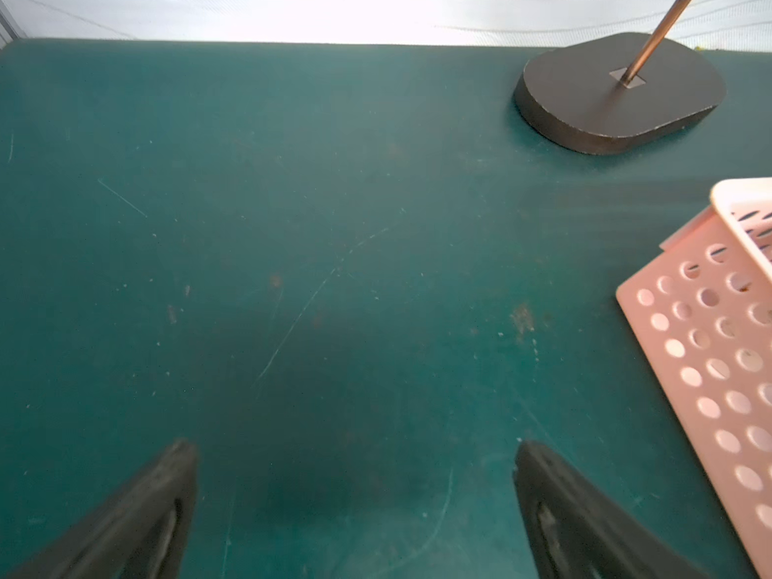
How far off is the pink basket @ (740,351) from the hand's fingertips? -> 18.5 cm
